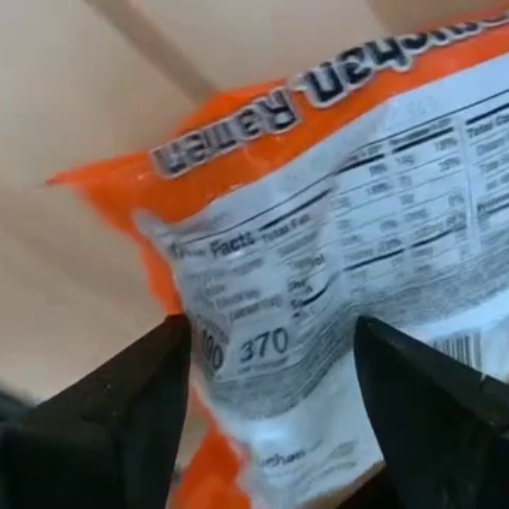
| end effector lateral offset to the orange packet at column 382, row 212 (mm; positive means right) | 22 |
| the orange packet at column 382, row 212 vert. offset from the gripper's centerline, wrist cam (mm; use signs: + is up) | 30 |
